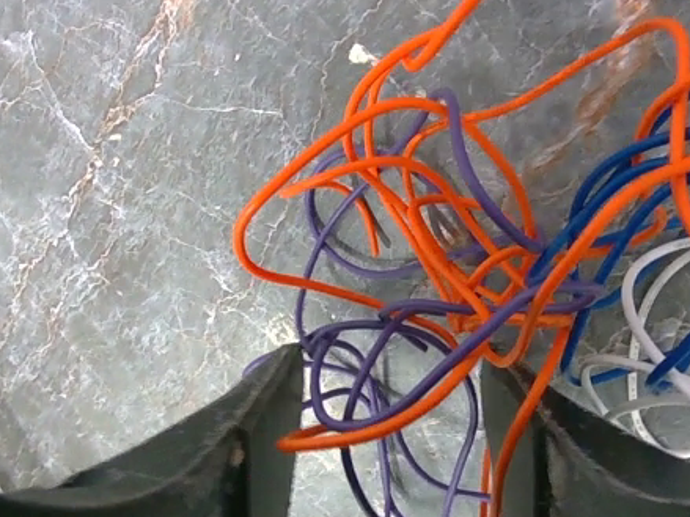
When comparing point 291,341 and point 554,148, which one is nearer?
point 554,148

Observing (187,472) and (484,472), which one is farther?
(484,472)

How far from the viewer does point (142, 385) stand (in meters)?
0.21

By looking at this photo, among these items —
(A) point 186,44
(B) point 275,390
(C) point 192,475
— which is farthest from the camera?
(A) point 186,44

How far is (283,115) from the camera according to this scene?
0.16 m

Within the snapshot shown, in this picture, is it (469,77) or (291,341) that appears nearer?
(469,77)

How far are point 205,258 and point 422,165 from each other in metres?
0.08

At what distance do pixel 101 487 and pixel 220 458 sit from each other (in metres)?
0.02

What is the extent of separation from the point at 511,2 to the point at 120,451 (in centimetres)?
20.0

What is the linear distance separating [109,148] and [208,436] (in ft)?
0.42

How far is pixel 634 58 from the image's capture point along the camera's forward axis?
11.8 cm

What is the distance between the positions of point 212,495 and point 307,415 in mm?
103

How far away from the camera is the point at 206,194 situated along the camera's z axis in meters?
0.18

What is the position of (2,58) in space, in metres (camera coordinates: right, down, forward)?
(-0.107, -0.063, 0.205)

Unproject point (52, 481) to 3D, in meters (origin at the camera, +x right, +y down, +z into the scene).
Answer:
(-0.120, 0.092, 0.258)

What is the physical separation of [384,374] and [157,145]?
0.09 meters

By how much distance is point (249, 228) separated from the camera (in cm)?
17.5

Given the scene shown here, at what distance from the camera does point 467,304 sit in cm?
13.1

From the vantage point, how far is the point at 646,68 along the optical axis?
0.384 feet

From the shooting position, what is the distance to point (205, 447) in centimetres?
8.8

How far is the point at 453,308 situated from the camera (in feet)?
0.45

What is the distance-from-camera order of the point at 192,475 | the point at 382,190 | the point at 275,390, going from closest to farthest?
1. the point at 192,475
2. the point at 275,390
3. the point at 382,190

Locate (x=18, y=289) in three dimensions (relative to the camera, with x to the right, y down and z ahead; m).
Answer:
(-0.119, 0.012, 0.234)
